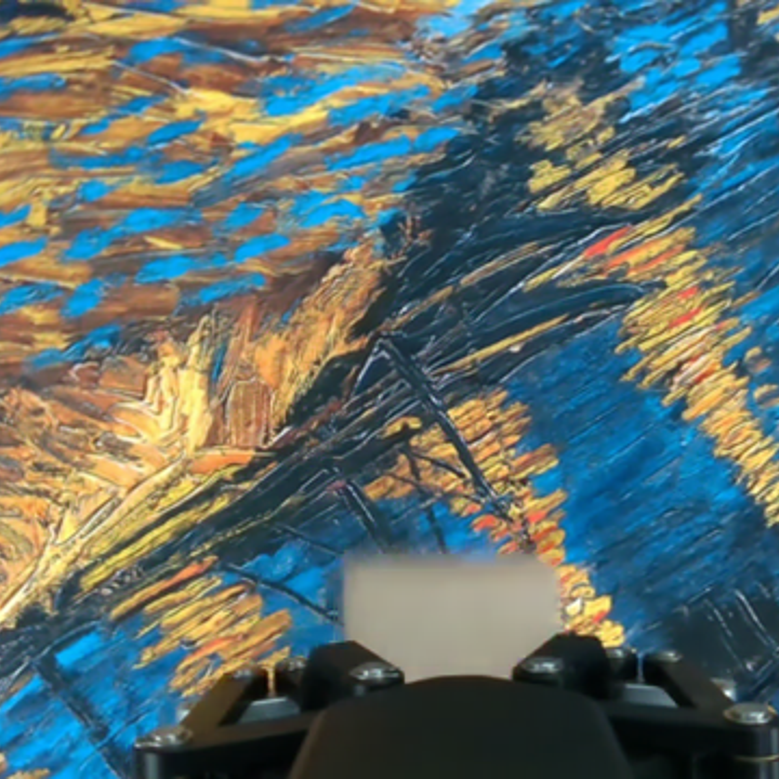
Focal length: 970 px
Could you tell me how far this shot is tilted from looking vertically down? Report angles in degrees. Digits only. 7
